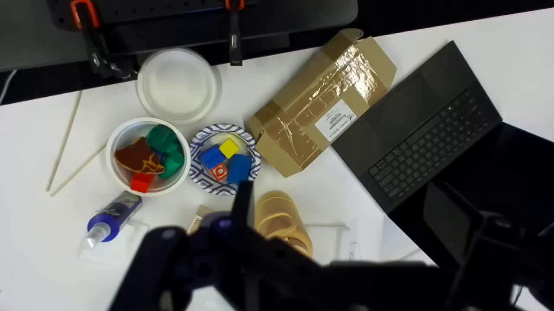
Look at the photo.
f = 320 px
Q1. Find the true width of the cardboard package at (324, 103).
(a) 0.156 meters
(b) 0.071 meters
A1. a

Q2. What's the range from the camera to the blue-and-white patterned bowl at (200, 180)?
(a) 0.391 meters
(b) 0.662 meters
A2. b

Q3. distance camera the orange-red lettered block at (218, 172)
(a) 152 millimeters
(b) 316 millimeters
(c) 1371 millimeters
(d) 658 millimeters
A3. d

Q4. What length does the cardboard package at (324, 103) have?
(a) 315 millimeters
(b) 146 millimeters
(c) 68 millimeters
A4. a

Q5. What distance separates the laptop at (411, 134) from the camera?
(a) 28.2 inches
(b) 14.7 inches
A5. a

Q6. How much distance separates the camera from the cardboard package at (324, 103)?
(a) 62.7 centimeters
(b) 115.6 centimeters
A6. a

